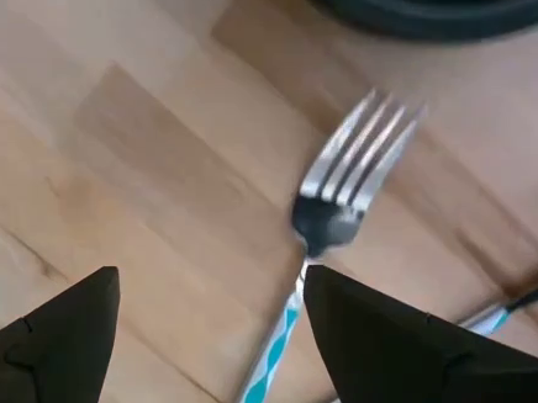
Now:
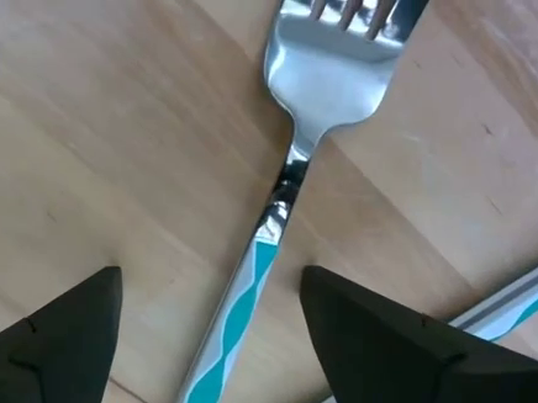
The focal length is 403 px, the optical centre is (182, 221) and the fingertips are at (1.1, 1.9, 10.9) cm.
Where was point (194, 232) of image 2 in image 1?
[249, 298]
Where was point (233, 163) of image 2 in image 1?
[273, 262]
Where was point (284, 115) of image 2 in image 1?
[301, 240]
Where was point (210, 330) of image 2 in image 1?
[259, 357]
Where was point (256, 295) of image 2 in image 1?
[287, 337]
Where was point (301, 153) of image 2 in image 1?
[312, 260]
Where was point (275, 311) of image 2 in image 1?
[300, 346]
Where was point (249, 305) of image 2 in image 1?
[283, 342]
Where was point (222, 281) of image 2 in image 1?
[267, 328]
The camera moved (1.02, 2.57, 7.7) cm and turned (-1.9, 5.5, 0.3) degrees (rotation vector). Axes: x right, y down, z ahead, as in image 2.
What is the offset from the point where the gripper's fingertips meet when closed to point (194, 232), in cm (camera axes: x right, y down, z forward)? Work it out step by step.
In image 1: (249, 298)
Lens distortion: small
With the camera's turn undone = (249, 298) rotated by (1.9, -5.5, -0.3) degrees = (210, 283)
Shift in y = 283 - 232 = 51 px
Pixels from centre = 283 - 221 = 62 px
Depth = (focal length * move down - pixels from centre * move ahead) / shift = (403 * 2.57 - 62 * 7.7) / 51 = (1035.71 - 477.4) / 51 = 558.31 / 51 = 10.9 cm
Right of the camera = (x - centre x) * depth / focal length = (194 - 182) * 10.9 / 403 = 0.3 cm
Down from the camera = (y - centre y) * depth / focal length = (232 - 221) * 10.9 / 403 = 0.3 cm
Offset = (right, down, depth) - fingertips = (0.3, 0.3, 10.9) - (1.1, 1.9, 10.9) = (-0.8, -1.6, 0.0) cm
Between the fingers? maybe
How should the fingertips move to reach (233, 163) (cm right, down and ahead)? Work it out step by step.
In image 1: (273, 262)
Lens distortion: small
With the camera's turn undone = (273, 262) rotated by (1.9, -5.5, -0.3) degrees = (233, 248)
Shift in y = 248 - 163 = 85 px
Pixels from centre = 248 - 221 = 27 px
Depth = (focal length * move down - pixels from centre * move ahead) / shift = (403 * 2.57 - 27 * 7.7) / 85 = (1035.71 - 207.9) / 85 = 827.81 / 85 = 9.7 cm
Right of the camera = (x - centre x) * depth / focal length = (233 - 182) * 9.7 / 403 = 1.2 cm
Down from the camera = (y - centre y) * depth / focal length = (163 - 221) * 9.7 / 403 = -1.4 cm
Offset = (right, down, depth) - fingertips = (1.2, -1.4, 9.7) - (1.1, 1.9, 10.9) = (0.1, -3.3, -1.2) cm
Between the fingers? no
